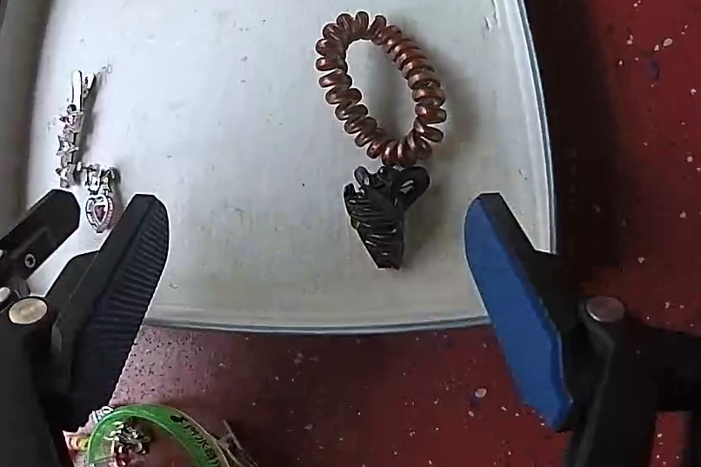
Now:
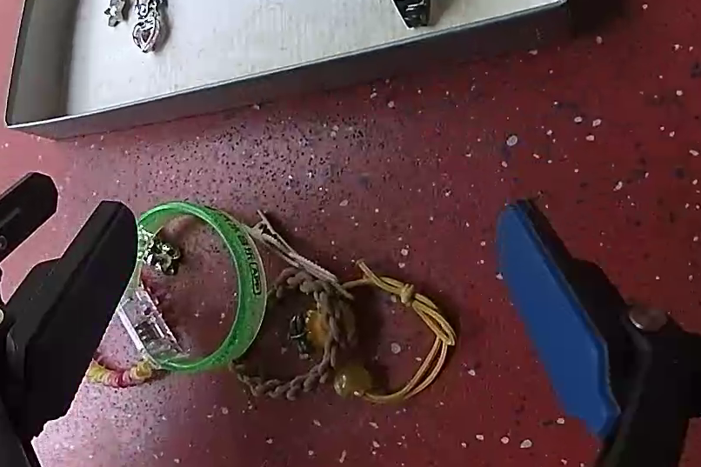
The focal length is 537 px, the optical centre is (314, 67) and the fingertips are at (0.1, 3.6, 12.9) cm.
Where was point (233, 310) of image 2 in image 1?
out of view
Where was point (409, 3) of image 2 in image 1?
[381, 250]
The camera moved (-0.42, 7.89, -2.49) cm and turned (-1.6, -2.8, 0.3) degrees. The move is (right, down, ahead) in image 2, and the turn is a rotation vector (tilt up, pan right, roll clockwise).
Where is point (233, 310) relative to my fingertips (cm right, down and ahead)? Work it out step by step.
Match in image 1: out of view, so can't triangulate
Depth by eye ~ 20.4 cm
Right of the camera ~ -3.4 cm
Down from the camera ~ 10.0 cm
Offset = (right, down, depth) - fingertips = (-3.4, 10.0, 20.4) - (0.1, 3.6, 12.9) = (-3.5, 6.4, 7.5) cm
Between the fingers? no
